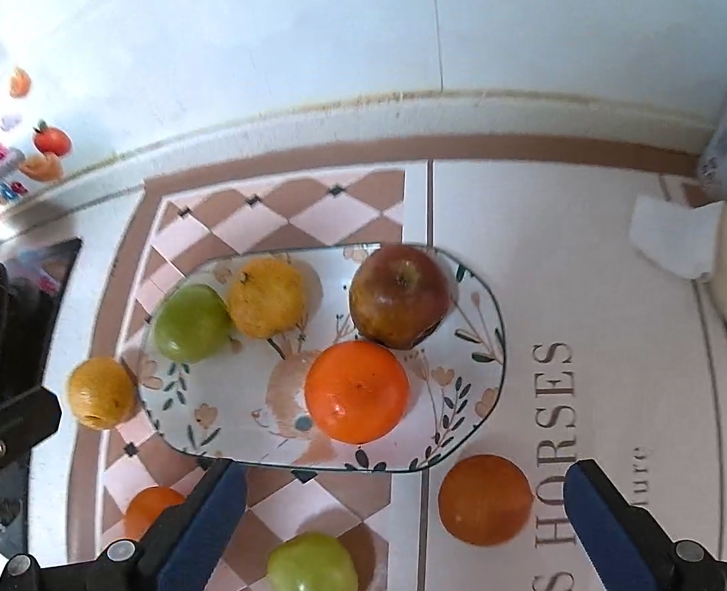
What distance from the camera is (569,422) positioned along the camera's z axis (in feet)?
0.816

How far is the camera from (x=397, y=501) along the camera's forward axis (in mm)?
251

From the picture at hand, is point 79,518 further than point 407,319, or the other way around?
point 79,518

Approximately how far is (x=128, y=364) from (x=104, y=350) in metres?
0.045

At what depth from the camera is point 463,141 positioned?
0.375m

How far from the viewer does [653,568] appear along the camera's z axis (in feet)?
0.170

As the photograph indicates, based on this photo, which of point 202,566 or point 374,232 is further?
point 374,232

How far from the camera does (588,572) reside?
0.199m

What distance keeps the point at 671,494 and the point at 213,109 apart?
52.4 cm

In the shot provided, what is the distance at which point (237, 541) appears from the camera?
258 mm

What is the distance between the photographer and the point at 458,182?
355mm

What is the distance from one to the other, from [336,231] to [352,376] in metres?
0.160

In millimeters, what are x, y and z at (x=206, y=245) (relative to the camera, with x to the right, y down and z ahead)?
(-154, -52, 384)

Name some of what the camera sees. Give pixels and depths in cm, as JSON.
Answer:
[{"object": "plate", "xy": [476, 388], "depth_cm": 25.5}]

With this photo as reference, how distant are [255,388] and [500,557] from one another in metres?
0.212

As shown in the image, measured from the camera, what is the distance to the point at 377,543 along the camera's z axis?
240mm

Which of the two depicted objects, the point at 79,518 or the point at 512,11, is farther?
the point at 79,518

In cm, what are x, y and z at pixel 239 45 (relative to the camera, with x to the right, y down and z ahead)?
(-11.3, -22.3, 30.7)
